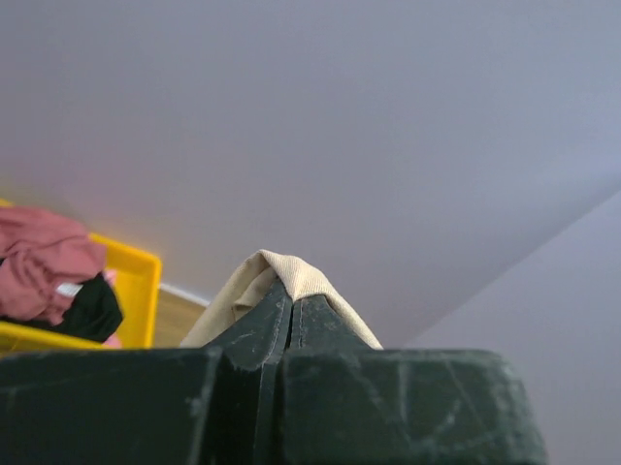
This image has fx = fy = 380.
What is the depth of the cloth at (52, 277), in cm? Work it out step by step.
True span ≈ 17.3 cm
Opposite edges: (52, 213), (52, 324)
Span in pixels = 324 − 213 = 111 px
Distance from the camera = focal length × true span ÷ span in pixels = 380 × 17.3 ÷ 111 = 59.2 cm
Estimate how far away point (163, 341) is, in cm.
69.6
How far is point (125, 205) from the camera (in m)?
0.722
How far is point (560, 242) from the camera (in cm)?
89.6
